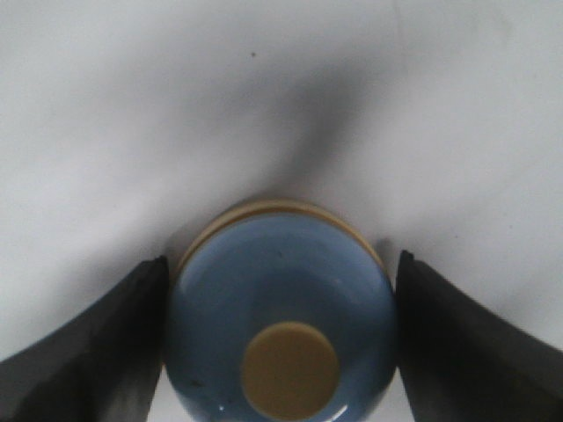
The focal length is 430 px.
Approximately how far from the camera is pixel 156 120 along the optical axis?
12.0 centimetres

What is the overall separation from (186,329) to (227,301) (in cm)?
1.2

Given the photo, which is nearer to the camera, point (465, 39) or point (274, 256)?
point (274, 256)

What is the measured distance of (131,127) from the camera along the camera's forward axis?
0.390 ft

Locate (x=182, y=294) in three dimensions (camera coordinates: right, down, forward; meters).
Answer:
(-0.022, 0.023, 0.096)

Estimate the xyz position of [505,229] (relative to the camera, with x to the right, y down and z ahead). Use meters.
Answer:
(0.068, 0.012, 0.133)

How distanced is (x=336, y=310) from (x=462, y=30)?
0.299 feet

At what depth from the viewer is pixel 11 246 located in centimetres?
11.7

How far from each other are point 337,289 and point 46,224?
81 millimetres

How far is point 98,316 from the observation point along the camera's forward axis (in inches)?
3.34

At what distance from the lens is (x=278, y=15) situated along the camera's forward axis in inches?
4.78

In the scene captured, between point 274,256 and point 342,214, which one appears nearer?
point 274,256

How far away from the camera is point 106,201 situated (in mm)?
119

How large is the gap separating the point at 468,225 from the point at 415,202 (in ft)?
0.06

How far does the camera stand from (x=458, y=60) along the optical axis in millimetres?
128

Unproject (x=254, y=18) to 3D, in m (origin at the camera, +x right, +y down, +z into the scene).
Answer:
(-0.008, -0.048, 0.121)

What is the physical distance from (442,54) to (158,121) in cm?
8.4

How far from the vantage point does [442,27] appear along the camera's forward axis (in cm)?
12.7

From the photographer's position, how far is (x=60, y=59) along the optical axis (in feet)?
0.38

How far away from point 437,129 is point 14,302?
5.09 inches
